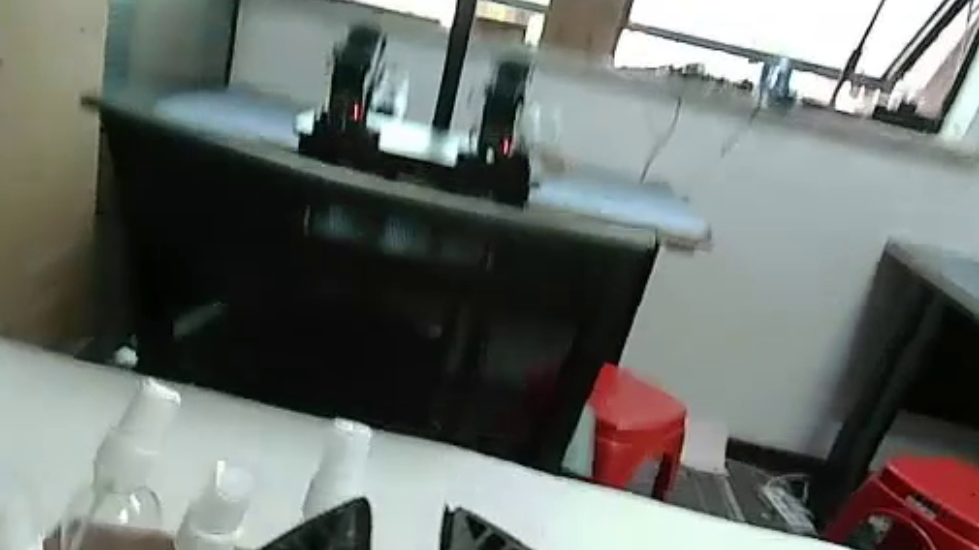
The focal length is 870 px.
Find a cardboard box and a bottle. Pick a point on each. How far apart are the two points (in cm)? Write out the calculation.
Cardboard box: at (590, 10), depth ≈ 187.6 cm
Bottle: at (206, 543), depth ≈ 31.8 cm
Difference in the image plane ≈ 97.8 cm
Depth difference = 187.6 - 31.8 = 155.8 cm
Total distance = √(difference in the image plane² + depth difference²) = √(97.8² + 155.8²) = 184.0 cm
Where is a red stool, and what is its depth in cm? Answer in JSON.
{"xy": [972, 523], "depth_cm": 139.5}
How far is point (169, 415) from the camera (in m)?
0.363
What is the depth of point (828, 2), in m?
1.943
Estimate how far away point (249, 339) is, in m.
0.817
